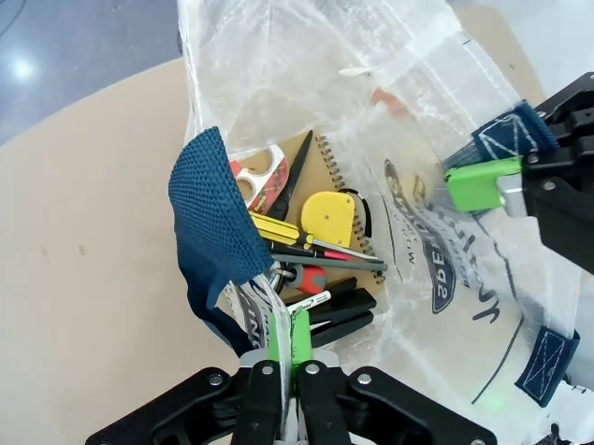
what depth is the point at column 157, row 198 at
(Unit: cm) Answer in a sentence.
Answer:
The range from the camera to the point at column 157, row 198 is 37.9 centimeters.
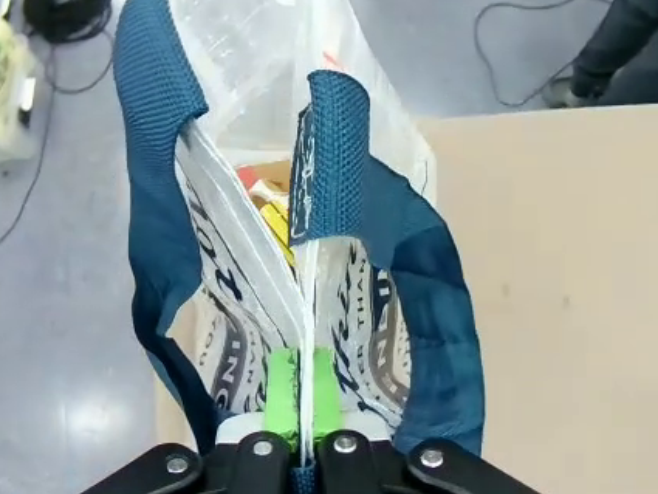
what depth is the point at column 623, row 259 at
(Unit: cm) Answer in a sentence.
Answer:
The range from the camera to the point at column 623, row 259 is 49.9 centimeters.
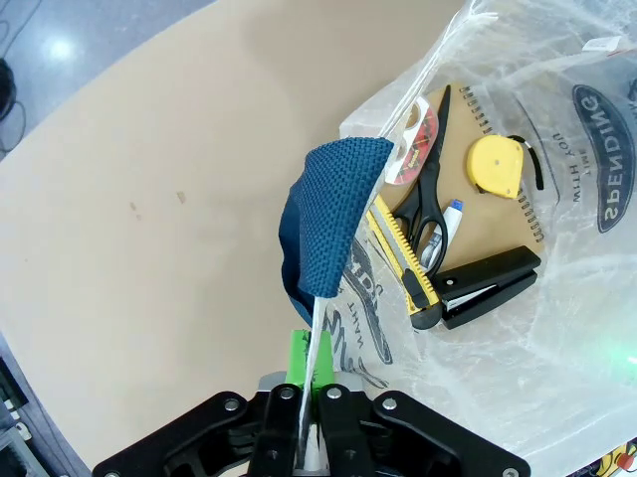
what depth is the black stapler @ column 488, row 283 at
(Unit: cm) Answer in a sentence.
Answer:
The range from the camera to the black stapler @ column 488, row 283 is 28.8 centimeters.
